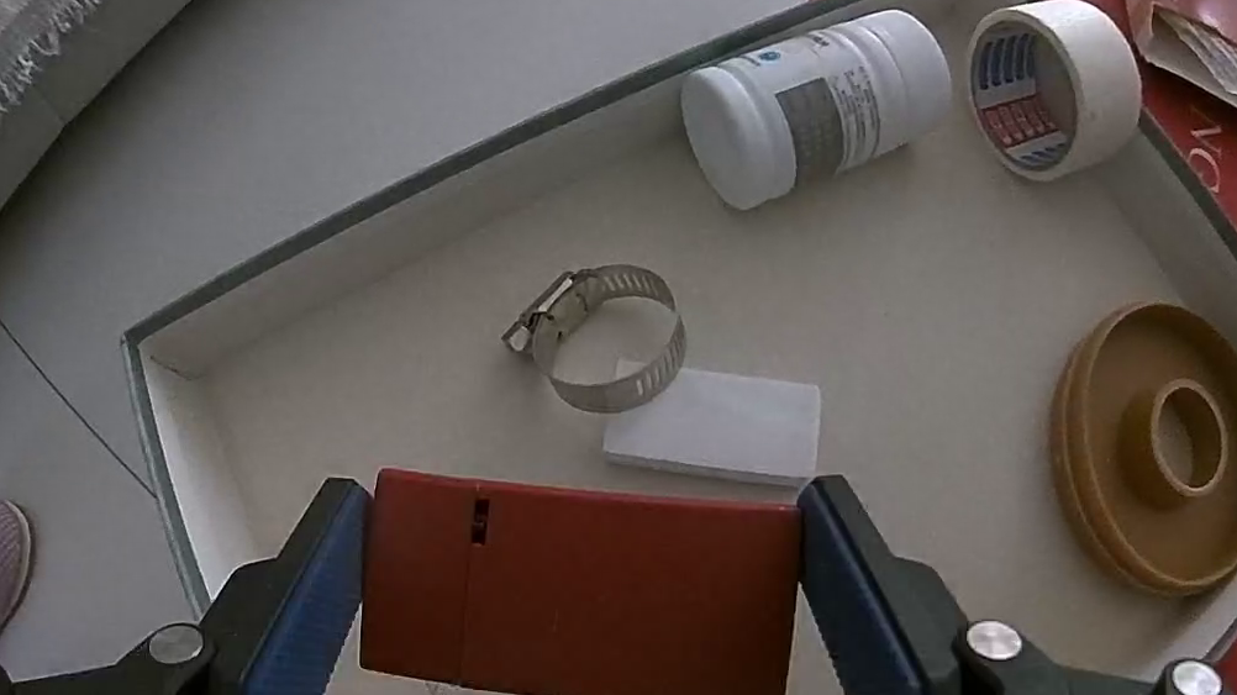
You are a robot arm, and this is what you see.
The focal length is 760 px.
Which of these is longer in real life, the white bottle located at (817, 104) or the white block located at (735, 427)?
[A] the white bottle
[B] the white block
[A]
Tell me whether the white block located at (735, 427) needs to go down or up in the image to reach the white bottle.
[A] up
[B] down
[A]
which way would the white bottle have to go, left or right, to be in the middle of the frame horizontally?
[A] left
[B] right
[A]
